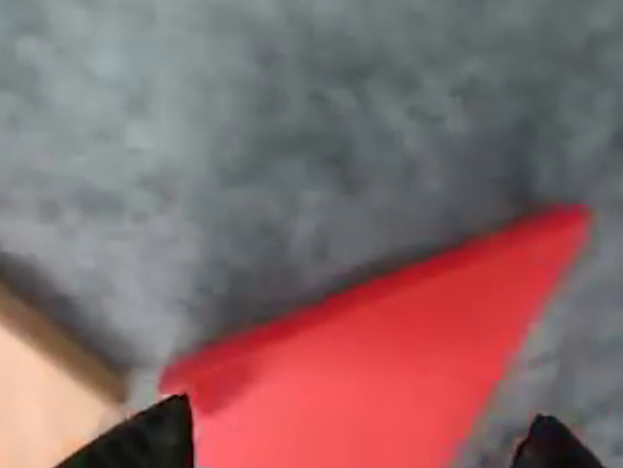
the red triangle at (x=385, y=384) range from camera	0.130 meters.
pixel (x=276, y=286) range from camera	0.128 meters.
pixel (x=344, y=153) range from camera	0.121 meters.
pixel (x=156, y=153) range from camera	0.120 meters.
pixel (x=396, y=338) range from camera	0.126 meters.
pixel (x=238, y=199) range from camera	0.123 meters.
